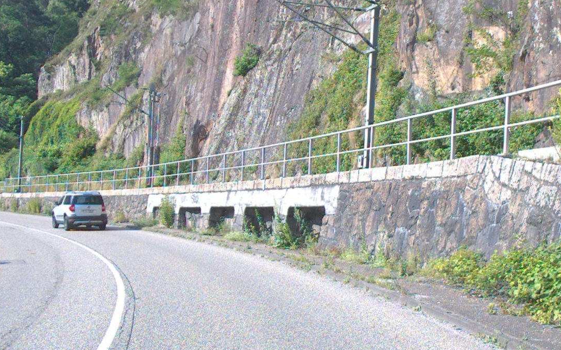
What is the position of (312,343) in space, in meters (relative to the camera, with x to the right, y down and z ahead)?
(0.37, 1.83, 9.52)

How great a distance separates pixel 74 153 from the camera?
77672 mm

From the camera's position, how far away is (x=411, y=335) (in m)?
9.86

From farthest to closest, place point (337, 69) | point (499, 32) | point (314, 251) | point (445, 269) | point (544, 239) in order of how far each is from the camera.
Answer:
point (337, 69) → point (499, 32) → point (314, 251) → point (445, 269) → point (544, 239)

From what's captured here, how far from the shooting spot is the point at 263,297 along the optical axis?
1394cm

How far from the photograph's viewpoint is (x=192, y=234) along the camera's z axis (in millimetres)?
34017

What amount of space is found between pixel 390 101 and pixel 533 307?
2378 cm

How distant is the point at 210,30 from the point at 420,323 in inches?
2034

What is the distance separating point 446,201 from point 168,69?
55850 mm

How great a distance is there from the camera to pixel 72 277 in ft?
58.5

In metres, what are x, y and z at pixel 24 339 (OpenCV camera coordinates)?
(-3.06, 1.88, 10.10)

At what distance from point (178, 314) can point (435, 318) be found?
11.9ft

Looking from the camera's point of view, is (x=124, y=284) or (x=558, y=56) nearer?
(x=124, y=284)

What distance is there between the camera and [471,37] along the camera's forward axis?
30576 millimetres

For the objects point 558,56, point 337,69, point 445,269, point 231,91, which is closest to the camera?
point 445,269

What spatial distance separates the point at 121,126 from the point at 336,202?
53.6 metres

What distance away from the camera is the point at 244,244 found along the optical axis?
27115 mm

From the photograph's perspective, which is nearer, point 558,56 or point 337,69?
point 558,56

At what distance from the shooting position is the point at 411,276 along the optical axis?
1634 cm

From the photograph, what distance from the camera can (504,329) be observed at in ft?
31.3

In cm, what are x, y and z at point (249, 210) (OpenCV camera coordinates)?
(-107, 116, 2876)

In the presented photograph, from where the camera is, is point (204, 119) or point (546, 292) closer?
point (546, 292)

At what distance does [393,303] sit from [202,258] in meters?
10.6
